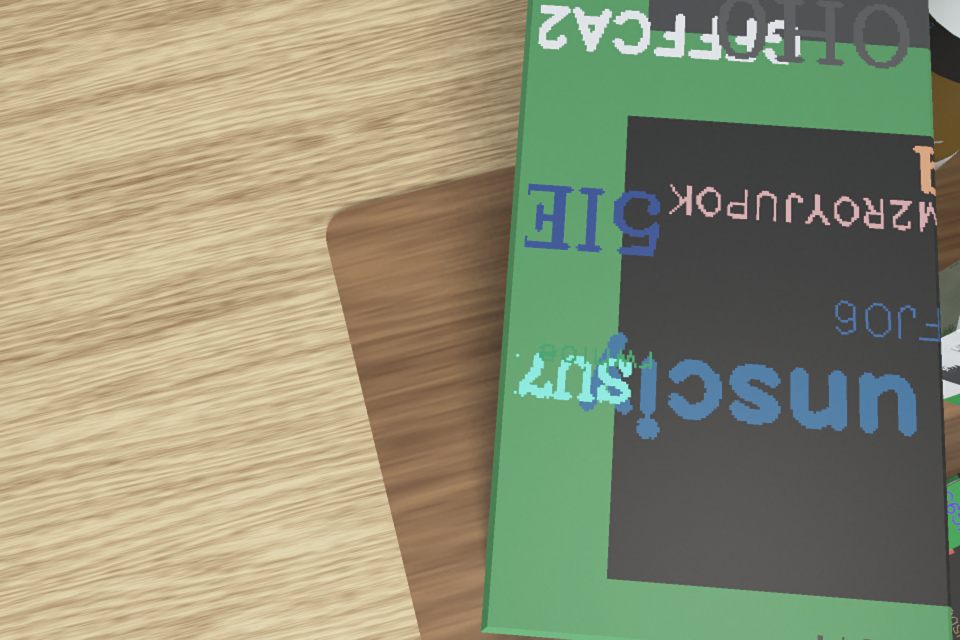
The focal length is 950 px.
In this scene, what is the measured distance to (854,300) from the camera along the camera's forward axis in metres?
0.131

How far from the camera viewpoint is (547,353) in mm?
129

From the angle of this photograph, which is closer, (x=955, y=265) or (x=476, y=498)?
(x=955, y=265)

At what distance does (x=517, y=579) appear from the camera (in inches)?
4.82

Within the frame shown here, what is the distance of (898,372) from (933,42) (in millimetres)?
177

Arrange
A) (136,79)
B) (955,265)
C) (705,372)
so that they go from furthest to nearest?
(136,79)
(955,265)
(705,372)

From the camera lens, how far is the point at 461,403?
1.157 ft

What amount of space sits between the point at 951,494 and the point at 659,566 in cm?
24.8

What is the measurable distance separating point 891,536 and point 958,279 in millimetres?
200

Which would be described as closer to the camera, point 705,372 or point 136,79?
point 705,372

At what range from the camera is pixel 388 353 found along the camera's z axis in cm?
35.7

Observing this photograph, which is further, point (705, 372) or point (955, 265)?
point (955, 265)

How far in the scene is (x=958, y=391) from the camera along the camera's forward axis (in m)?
0.335

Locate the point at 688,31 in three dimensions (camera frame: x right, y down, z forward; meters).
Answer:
(0.031, -0.043, 0.141)

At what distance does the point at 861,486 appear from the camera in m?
0.125

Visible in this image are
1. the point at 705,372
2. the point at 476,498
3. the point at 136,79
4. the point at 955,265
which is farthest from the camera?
the point at 136,79

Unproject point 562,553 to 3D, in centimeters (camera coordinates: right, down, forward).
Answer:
(1.1, 3.0, 12.3)

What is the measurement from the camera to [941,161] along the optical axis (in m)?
0.334

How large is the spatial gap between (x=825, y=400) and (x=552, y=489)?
0.038 metres

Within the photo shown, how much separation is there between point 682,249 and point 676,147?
0.050ft

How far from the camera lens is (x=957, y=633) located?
12.43 inches

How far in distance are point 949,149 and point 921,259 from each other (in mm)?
217

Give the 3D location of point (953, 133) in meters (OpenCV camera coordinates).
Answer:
(0.151, -0.060, 0.305)
